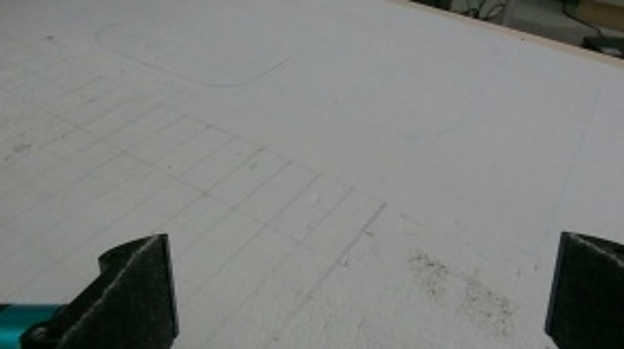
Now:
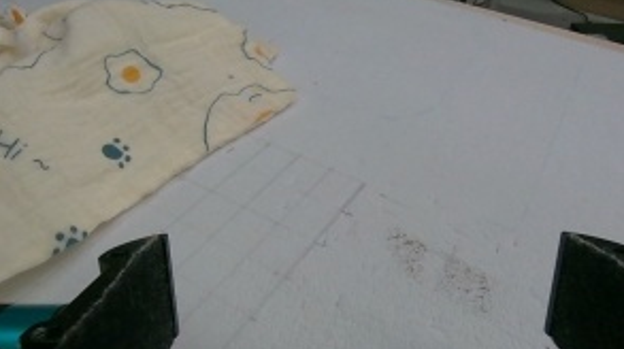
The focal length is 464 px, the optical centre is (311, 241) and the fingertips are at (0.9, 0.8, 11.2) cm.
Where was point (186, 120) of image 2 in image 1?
[206, 135]
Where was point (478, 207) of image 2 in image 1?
[498, 229]
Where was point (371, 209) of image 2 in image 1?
[392, 230]
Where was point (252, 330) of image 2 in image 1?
out of view
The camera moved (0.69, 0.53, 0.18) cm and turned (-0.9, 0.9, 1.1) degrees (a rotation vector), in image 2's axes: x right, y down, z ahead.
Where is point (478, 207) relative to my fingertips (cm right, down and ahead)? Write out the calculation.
Same point in image 1: (498, 229)
Lens distortion: small, but the parallax is too slight for a reliable depth
Depth ~ 22.7 cm
Right of the camera = (x - centre x) * depth / focal length = (478 - 311) * 22.7 / 464 = 8.2 cm
Down from the camera = (y - centre y) * depth / focal length = (207 - 241) * 22.7 / 464 = -1.7 cm
From the fingertips = (right, down, depth) - fingertips = (8.2, -1.7, 22.7) - (0.9, 0.8, 11.2) = (7.3, -2.5, 11.5) cm
Between the fingers? no
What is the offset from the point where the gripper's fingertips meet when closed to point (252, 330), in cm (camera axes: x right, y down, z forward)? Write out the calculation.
Same point in image 1: out of view, so can't triangulate
Depth ~ 17.3 cm
Right of the camera = (x - centre x) * depth / focal length = (252 - 311) * 17.3 / 464 = -2.2 cm
Down from the camera = (y - centre y) * depth / focal length = (330 - 241) * 17.3 / 464 = 3.3 cm
From the fingertips = (right, down, depth) - fingertips = (-2.2, 3.3, 17.3) - (0.9, 0.8, 11.2) = (-3.1, 2.5, 6.1) cm
Between the fingers? no
